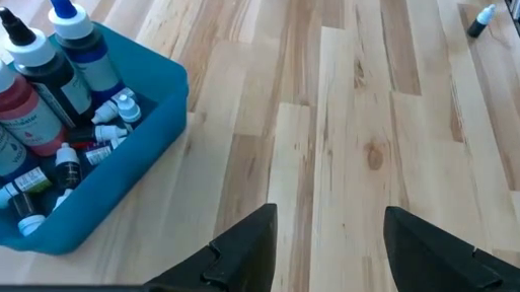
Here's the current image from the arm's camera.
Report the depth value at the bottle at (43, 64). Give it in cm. 25.4 centimetres
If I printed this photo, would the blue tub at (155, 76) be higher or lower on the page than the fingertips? higher
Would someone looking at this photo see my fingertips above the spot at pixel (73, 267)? yes
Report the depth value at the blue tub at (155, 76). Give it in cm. 31.6 centimetres
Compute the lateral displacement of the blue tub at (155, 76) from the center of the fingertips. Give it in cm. 15.8 centimetres to the left
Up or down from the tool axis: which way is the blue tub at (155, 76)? up
